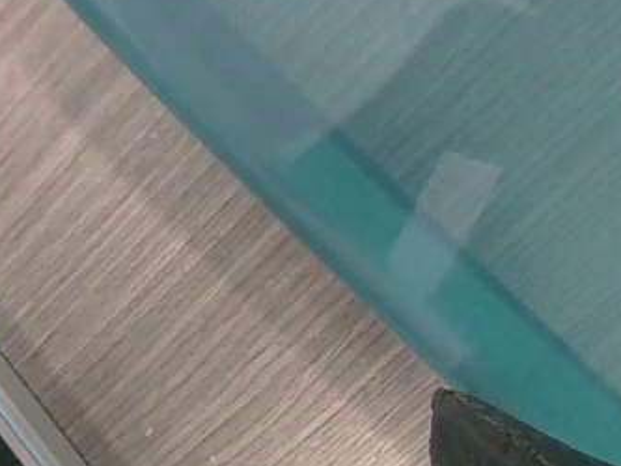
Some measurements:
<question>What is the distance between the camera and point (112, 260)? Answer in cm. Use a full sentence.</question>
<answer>Point (112, 260) has a depth from the camera of 25.1 cm.</answer>
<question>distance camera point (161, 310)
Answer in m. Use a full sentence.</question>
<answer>Point (161, 310) is at a depth of 0.249 m.</answer>
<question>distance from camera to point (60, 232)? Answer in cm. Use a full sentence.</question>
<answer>Along the camera's viewing axis, point (60, 232) is 25.4 cm out.</answer>
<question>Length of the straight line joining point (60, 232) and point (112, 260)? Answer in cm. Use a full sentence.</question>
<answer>Point (112, 260) lies at a distance from point (60, 232) of about 2.0 cm.</answer>
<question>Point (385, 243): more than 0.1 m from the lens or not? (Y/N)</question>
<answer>Y</answer>
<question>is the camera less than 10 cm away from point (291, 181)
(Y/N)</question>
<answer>N</answer>
